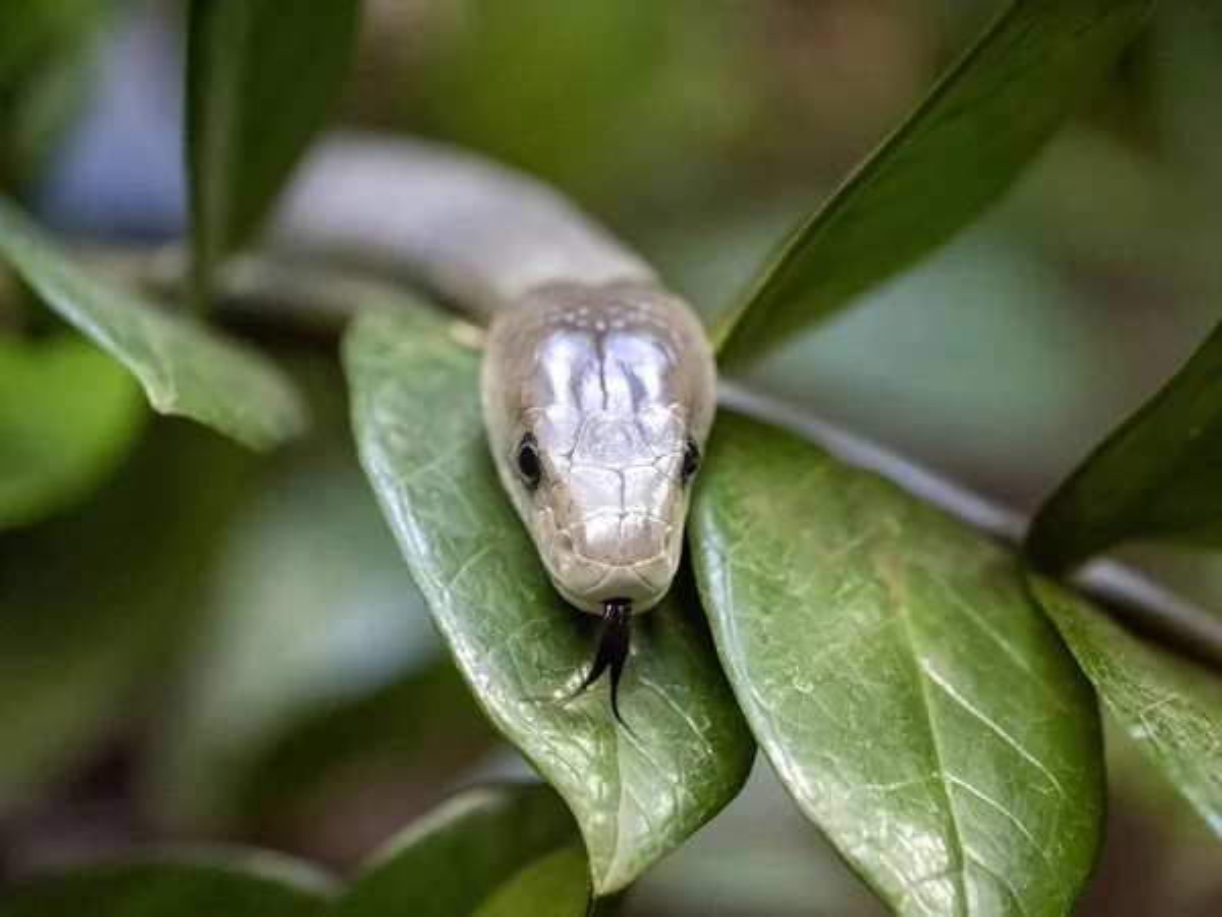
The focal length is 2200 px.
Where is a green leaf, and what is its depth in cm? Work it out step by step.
Pixel: (532, 616)
Edge pixels: (349, 331), (687, 836)
Size in the image = √((687 - 349)² + (836 - 331)²) = 608 px
Actual size ≈ 6.5 cm
Depth = focal length × actual size / size in the image = 2200 × 6.5 / 608 = 23.5 cm
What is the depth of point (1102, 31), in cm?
24.3
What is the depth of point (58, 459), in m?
0.279
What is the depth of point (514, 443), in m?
0.273
